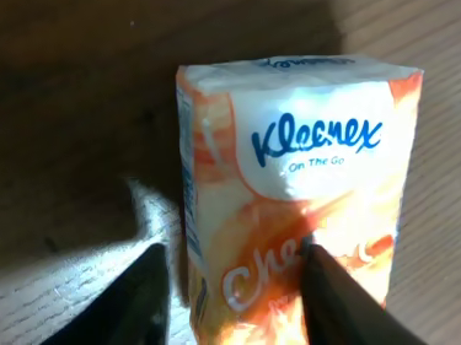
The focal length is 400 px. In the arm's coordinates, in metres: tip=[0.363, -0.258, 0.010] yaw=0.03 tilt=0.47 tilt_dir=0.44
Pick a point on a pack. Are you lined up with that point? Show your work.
Pack: at (298, 198)
Spot straight below the gripper: (228, 265)
Gap right in the picture ≈ 0.010 m
Gap up in the picture ≈ 0.022 m
Picture right, in the arm's axes = (cos(yaw), sin(yaw)) = (cos(0.03), sin(0.03)) = (1.000, 0.030)
Picture up, in the arm's axes = (-sin(yaw), cos(yaw)) = (-0.030, 1.000)
Move = gap right × picture right + gap up × picture up = 0.010 × (1.000, 0.030) + 0.022 × (-0.030, 1.000) = (0.009, 0.022) m
New position = tip + move = (0.363, -0.258) + (0.009, 0.022) = (0.372, -0.236) m
Length of the move = √(0.009² + 0.022²) = 0.024 m
Lined up (within 0.02 m)? 0.024 ≥ 0.02, so no
